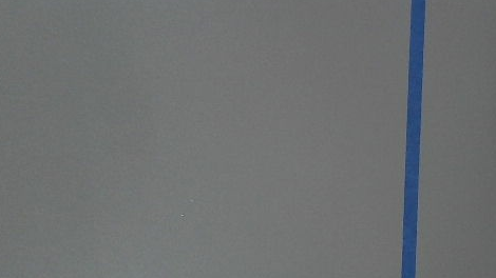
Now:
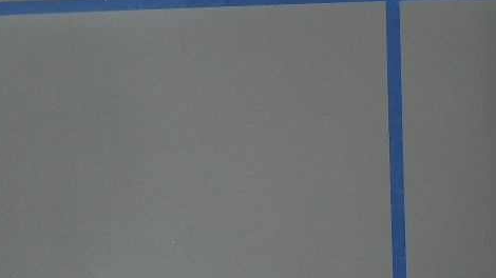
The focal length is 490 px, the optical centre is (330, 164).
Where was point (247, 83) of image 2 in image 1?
[266, 58]
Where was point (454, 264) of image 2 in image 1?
[464, 255]
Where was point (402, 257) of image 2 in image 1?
[412, 244]
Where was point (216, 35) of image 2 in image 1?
[237, 7]
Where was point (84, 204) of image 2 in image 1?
[94, 172]
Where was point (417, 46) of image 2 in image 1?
[441, 31]
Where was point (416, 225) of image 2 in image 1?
[428, 213]
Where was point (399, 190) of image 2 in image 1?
[413, 176]
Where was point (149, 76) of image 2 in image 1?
[166, 45]
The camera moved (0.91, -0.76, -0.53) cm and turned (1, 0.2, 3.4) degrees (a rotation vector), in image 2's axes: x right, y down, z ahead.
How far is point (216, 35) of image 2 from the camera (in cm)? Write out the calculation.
In image 1: (237, 7)
Lens distortion: small
With the camera's turn undone = (237, 7) rotated by (-1, -0.2, -3.4) degrees = (227, 22)
Disparity in y = 22 − 35 = -13 px
Pixels from centre = 22 − 164 = -142 px
Depth = (focal length × move down − pixels from centre × move ahead) ÷ disparity = (490 × (-0.76) − (-142) × (-0.53)) ÷ (-13) = (-372.4 − 75.26) ÷ (-13) = -447.66 ÷ (-13) = 34.4 cm
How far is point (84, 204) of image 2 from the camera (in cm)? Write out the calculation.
In image 1: (94, 172)
Lens distortion: small
With the camera's turn undone = (94, 172) rotated by (-1, -0.2, -3.4) degrees = (93, 195)
Disparity in x = 93 − 84 = 9 px, too small to triangulate
Estimated depth ≈ 35.9 cm
